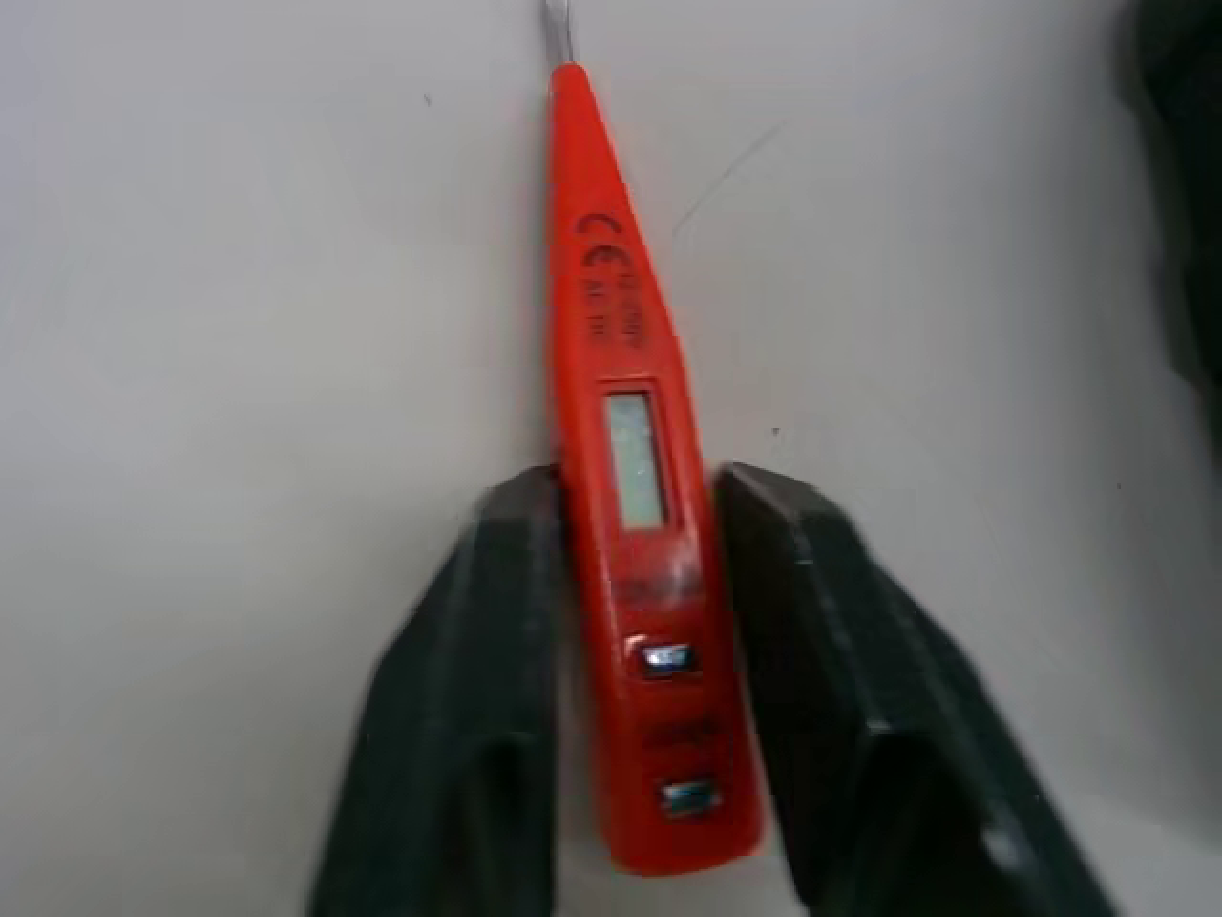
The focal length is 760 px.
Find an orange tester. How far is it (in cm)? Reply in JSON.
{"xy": [673, 746], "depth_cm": 8.4}
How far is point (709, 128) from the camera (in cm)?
10.8
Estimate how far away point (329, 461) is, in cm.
10.1
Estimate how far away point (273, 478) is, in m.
0.101
